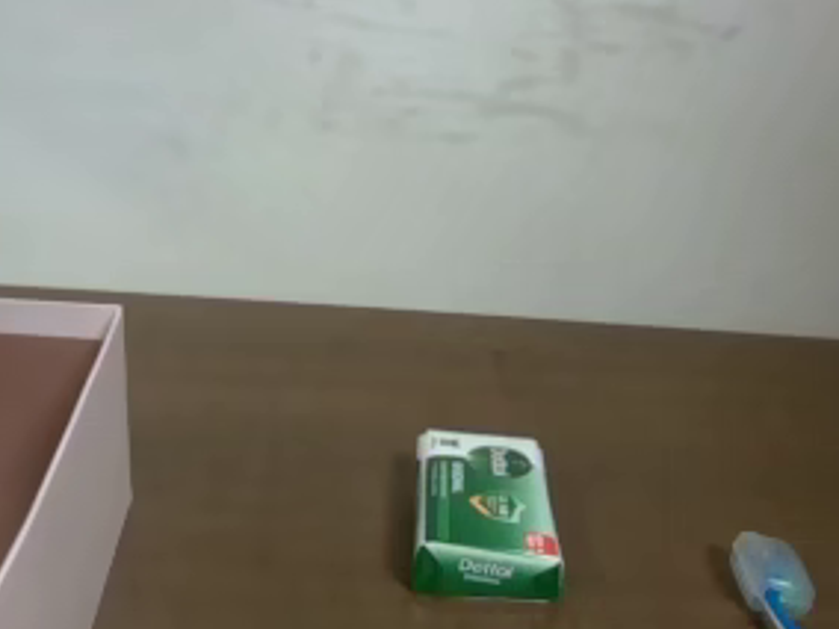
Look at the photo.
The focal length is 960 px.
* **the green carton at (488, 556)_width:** 5.3 cm
